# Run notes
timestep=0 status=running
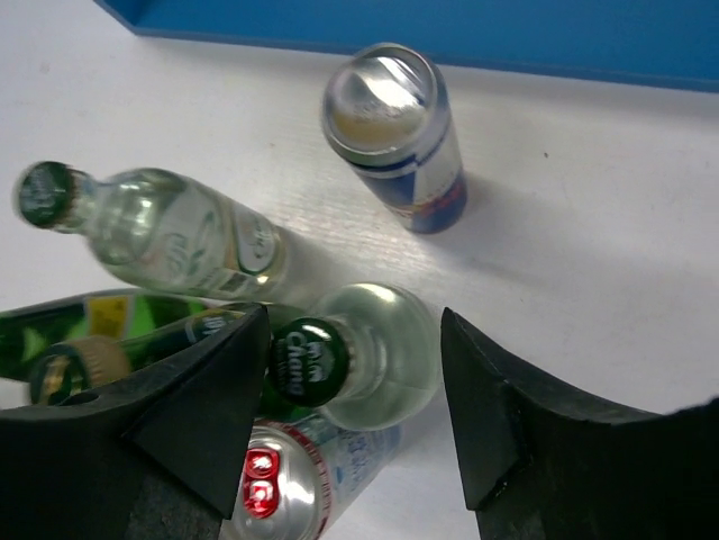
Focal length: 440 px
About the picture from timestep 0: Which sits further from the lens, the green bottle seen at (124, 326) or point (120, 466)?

the green bottle seen at (124, 326)

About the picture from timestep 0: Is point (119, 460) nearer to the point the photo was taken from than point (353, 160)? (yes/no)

yes

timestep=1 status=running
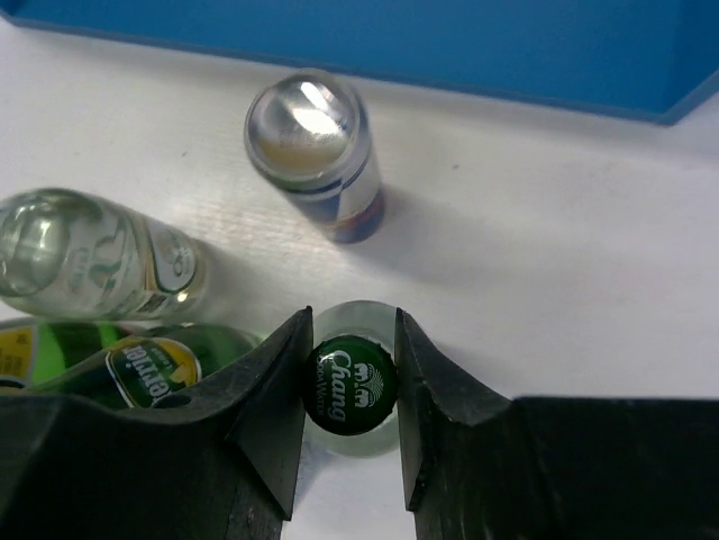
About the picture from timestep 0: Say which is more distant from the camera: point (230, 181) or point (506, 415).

point (230, 181)

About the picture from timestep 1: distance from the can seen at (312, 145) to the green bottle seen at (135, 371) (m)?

0.117 m

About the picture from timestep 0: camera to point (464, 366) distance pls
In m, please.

0.108 m

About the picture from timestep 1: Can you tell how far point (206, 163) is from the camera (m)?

0.324 m

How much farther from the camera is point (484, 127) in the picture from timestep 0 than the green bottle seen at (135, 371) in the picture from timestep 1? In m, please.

0.117 m

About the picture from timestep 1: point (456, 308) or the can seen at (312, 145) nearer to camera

the can seen at (312, 145)

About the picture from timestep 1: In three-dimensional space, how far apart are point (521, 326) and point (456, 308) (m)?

0.044 m

